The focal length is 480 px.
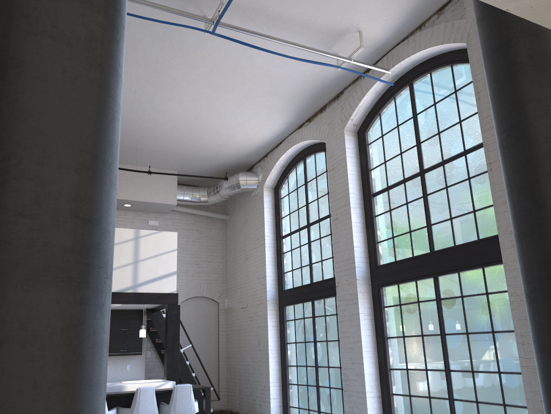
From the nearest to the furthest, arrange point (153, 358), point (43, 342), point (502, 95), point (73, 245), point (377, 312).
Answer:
1. point (43, 342)
2. point (73, 245)
3. point (502, 95)
4. point (377, 312)
5. point (153, 358)

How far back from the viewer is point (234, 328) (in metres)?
11.0

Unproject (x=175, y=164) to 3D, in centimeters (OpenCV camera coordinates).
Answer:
(-223, -112, 1062)

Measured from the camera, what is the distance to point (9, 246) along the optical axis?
4.83 feet

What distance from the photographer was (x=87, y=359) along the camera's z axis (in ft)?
5.04

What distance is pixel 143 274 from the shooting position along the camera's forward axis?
8.21 metres

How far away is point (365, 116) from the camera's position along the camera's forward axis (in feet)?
24.9

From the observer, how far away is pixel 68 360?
1477 millimetres

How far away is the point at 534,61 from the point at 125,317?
8.73m

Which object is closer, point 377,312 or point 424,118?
point 424,118

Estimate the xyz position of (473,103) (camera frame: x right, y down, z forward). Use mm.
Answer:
(2401, -1343, 5776)

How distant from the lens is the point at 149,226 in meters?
11.3

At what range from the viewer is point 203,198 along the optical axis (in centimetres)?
1130

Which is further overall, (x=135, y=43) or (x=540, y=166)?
(x=135, y=43)

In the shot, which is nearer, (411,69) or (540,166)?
(540,166)

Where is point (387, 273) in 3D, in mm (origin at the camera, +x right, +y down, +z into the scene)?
(1601, 843, 6807)

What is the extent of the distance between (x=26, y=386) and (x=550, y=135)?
126 inches

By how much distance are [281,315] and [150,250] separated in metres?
2.93

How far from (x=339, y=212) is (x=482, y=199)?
2.47m

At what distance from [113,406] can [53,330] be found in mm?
6254

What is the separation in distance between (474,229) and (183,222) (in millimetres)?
7606

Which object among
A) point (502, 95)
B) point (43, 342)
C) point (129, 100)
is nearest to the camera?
point (43, 342)

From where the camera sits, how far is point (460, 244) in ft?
18.7
